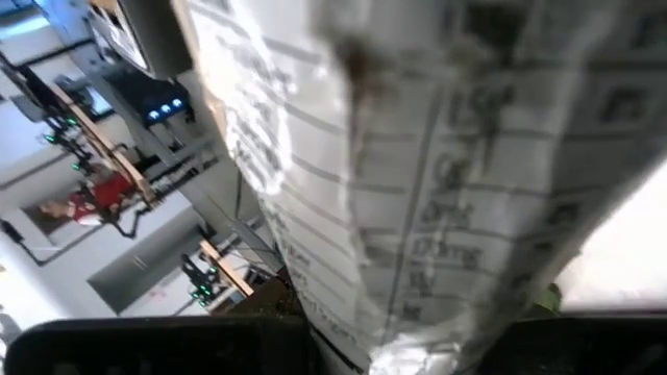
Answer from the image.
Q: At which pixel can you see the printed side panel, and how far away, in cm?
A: x=417, y=209, 5 cm
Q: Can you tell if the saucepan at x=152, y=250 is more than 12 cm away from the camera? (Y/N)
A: I can't find the saucepan in this picture.
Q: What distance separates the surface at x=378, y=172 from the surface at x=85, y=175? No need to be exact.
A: roughly 389 cm
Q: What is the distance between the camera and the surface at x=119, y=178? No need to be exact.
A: Looks like 303 cm.
